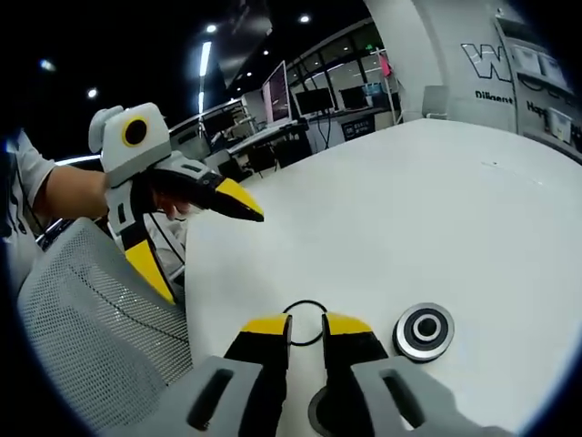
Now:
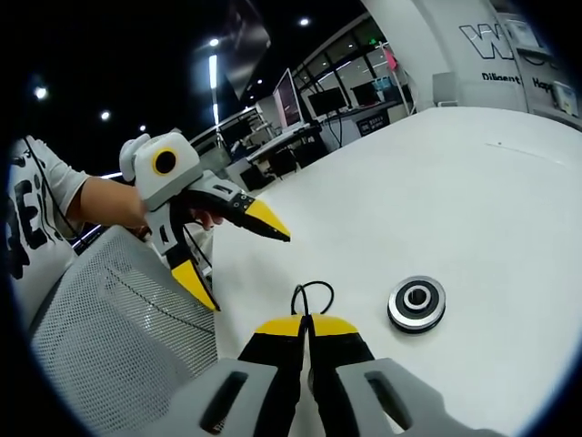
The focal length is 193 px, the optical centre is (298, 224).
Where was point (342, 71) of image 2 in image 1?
[333, 72]
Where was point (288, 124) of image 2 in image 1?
[274, 119]
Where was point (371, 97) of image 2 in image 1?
[359, 101]
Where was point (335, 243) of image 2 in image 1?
[325, 255]
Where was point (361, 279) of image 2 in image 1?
[358, 301]
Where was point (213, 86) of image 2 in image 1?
[202, 74]
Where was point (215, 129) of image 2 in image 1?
[198, 118]
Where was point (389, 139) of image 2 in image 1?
[379, 145]
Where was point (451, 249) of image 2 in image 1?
[453, 272]
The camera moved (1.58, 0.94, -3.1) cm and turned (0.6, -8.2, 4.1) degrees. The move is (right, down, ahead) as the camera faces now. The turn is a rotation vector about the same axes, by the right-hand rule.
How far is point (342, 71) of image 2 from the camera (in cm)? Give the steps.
In image 1: (333, 72)
Lens distortion: too large to triangulate
Depth by eye: about 290.9 cm
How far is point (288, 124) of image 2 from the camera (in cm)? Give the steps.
In image 1: (274, 119)
Lens distortion: too large to triangulate
Depth by eye: about 75.5 cm
